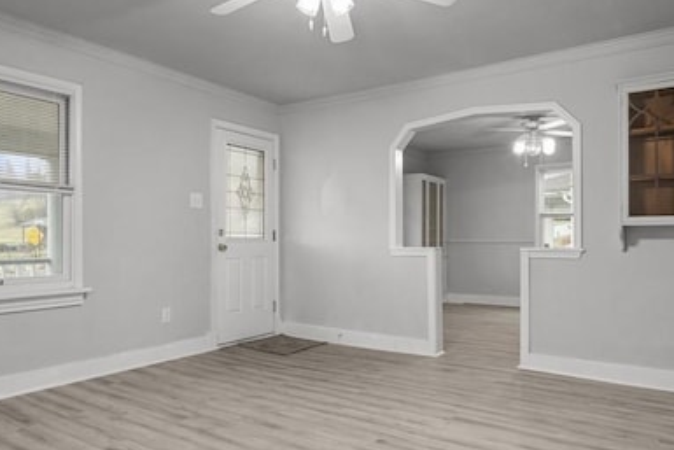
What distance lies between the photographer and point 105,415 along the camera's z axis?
124 inches

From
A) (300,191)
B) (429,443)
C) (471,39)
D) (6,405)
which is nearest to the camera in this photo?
(429,443)

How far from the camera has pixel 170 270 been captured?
15.4 ft

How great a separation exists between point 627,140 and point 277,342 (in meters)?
3.50

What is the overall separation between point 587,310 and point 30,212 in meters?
4.15

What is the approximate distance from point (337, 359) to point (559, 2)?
3.14 meters

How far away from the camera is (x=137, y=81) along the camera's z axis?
14.7ft

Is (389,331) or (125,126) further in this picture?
(389,331)

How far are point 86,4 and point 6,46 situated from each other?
2.24ft

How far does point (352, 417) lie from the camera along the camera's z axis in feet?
10.4

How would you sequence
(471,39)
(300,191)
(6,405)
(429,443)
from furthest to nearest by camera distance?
(300,191) > (471,39) > (6,405) > (429,443)

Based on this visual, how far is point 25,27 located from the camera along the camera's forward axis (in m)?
3.71

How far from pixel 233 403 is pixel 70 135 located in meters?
2.29

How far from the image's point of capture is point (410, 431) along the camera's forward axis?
9.63 feet

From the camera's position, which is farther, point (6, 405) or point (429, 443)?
point (6, 405)

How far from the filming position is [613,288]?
410cm

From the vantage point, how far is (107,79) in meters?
4.26

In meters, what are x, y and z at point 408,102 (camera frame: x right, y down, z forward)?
(0.66, -1.12, 5.15)

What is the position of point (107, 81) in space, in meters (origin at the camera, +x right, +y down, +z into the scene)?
(-1.78, -1.10, 4.25)

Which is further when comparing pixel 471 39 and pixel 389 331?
pixel 389 331

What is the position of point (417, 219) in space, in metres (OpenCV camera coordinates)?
(1.18, -0.06, 8.14)

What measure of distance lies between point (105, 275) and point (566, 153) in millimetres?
6670

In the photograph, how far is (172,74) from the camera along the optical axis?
4.73m
